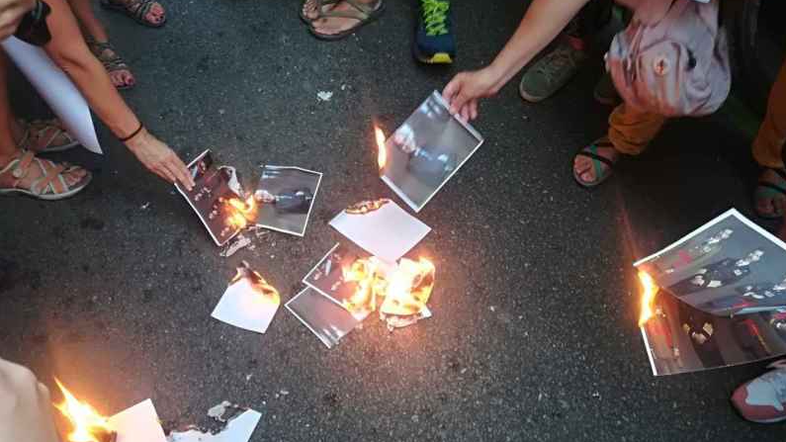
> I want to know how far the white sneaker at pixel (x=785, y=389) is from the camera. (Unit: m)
1.55 m
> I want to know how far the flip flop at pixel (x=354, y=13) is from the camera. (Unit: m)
2.14 m
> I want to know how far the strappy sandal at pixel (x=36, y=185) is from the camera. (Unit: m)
1.85 m
